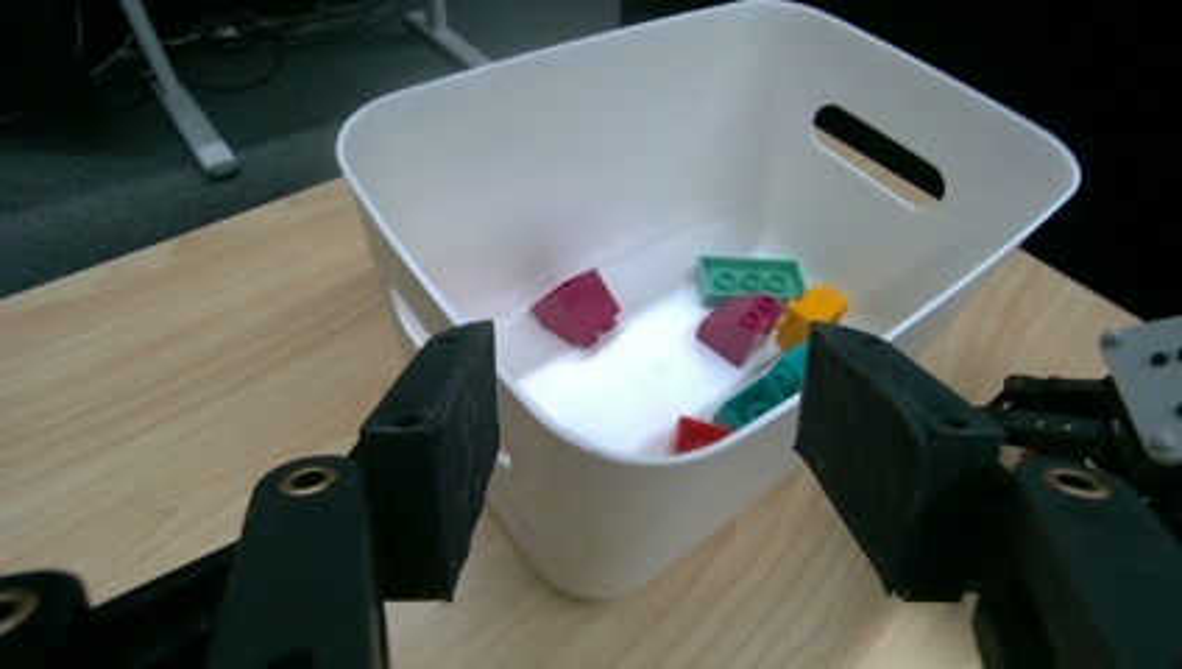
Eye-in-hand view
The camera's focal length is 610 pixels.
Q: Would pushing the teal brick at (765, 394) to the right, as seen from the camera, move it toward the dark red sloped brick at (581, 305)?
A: No.
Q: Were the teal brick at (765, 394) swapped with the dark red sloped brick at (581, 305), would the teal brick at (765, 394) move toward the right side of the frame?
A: No.
